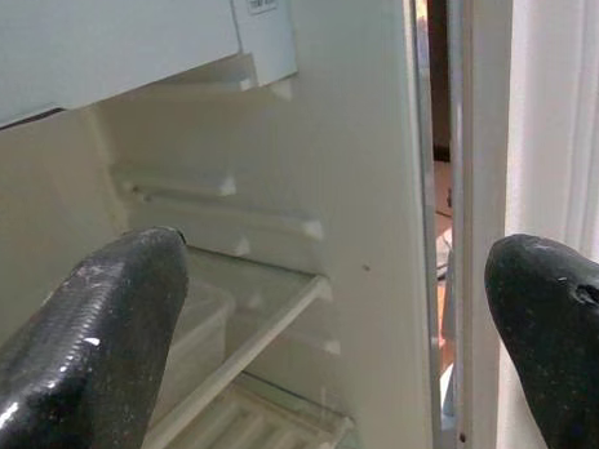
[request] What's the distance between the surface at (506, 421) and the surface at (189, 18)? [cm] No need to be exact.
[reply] 34 centimeters.
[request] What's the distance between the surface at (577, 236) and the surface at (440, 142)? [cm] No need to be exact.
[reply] 11 centimeters.
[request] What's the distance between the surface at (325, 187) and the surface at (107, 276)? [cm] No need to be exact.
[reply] 31 centimeters.
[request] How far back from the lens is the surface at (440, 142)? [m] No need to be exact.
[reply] 0.33 meters.
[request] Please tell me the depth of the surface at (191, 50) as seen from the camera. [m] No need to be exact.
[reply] 0.28 meters.
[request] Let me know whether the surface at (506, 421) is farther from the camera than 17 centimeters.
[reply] Yes.
